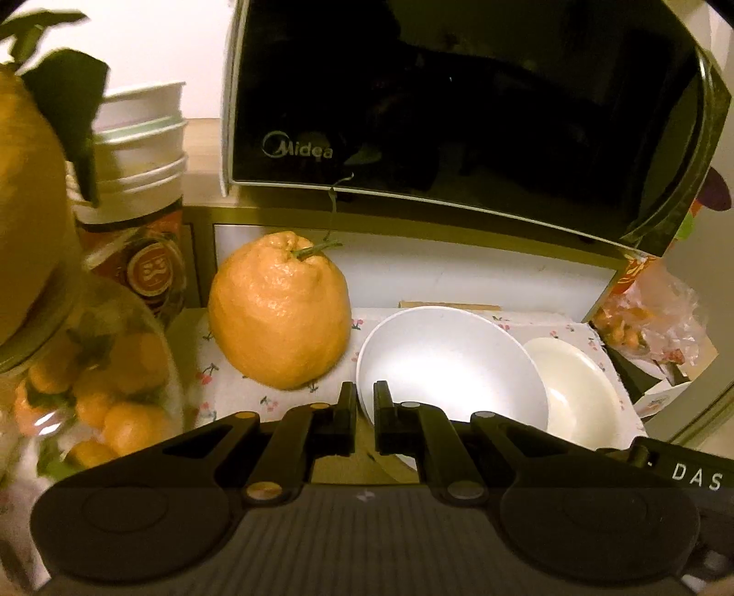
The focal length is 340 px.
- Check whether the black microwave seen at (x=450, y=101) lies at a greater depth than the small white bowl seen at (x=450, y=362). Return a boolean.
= false
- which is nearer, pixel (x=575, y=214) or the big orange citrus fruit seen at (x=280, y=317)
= big orange citrus fruit seen at (x=280, y=317)
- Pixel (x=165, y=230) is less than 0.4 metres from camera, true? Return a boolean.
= true
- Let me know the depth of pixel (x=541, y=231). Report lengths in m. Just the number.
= 0.307
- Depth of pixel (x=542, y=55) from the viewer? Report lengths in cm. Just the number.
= 13.5
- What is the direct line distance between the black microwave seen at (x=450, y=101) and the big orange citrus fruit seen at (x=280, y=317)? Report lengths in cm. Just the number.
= 15.3
